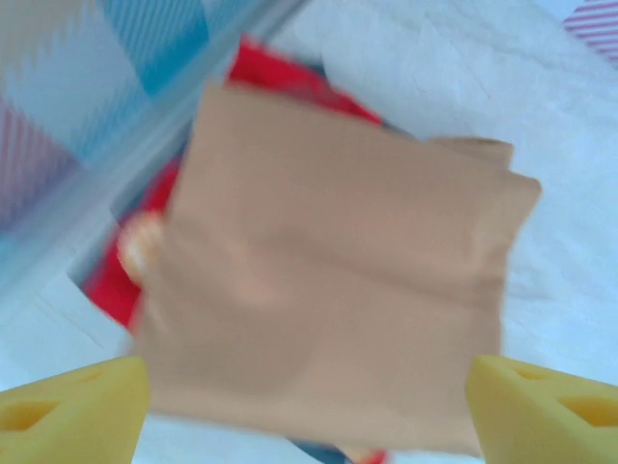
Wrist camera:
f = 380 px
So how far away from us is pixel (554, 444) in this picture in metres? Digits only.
0.063

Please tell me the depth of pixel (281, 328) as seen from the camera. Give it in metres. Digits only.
0.214

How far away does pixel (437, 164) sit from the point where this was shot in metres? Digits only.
0.242

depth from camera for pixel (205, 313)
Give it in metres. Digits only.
0.209

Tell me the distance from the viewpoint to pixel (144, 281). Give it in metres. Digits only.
0.230

